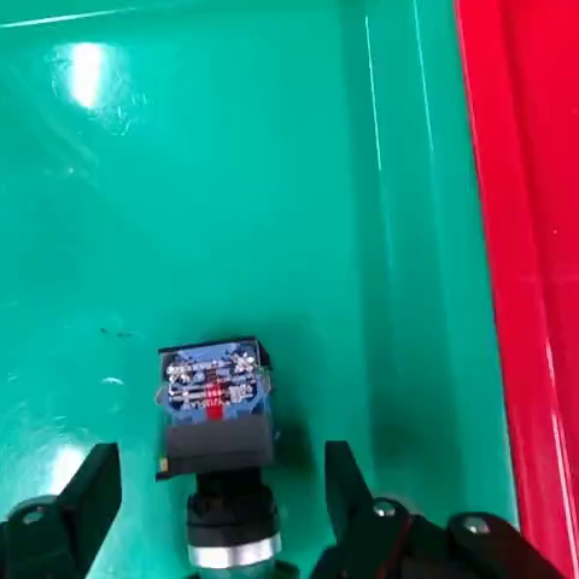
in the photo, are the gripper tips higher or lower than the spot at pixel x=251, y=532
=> higher
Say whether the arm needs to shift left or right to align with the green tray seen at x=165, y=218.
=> left
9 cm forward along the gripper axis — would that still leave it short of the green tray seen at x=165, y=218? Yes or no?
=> no
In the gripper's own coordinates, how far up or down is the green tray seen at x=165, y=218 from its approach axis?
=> up 8.0 cm
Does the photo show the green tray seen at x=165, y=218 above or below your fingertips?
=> above
